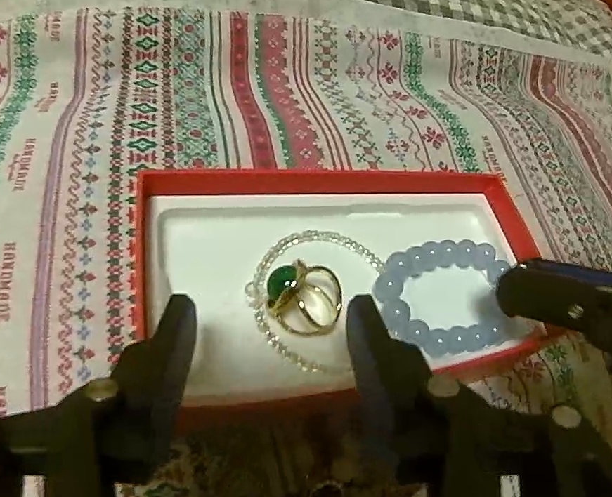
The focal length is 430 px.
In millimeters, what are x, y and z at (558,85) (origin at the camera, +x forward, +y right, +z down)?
(399, 286, -170)

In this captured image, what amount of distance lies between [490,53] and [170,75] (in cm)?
29.1

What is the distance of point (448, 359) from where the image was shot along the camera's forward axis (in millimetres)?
165

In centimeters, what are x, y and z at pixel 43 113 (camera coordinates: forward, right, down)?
(22.2, -16.1, -8.0)

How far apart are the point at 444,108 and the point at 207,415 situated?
0.282 meters

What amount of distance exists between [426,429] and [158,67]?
285mm

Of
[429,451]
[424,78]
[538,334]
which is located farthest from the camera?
[424,78]

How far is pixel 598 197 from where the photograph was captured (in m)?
0.313

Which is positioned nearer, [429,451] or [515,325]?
[429,451]

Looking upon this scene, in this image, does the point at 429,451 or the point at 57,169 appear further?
the point at 57,169

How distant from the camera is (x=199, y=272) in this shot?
0.162m

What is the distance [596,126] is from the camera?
37.2 cm

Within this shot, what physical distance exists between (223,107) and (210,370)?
0.182 meters

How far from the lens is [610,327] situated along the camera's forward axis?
112mm

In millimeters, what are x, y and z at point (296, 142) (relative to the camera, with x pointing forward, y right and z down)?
(254, -5, -63)

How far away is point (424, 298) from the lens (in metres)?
0.183

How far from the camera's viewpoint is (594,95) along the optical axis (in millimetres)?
418

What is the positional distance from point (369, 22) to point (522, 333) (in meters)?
0.266

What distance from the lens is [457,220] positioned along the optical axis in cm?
21.2

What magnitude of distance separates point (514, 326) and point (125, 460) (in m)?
0.170

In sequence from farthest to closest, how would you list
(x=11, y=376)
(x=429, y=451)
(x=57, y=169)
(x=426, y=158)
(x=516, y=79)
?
(x=516, y=79) > (x=426, y=158) > (x=57, y=169) > (x=11, y=376) > (x=429, y=451)

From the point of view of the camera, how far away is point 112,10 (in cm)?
24.5

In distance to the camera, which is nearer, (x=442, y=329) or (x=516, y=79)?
(x=442, y=329)
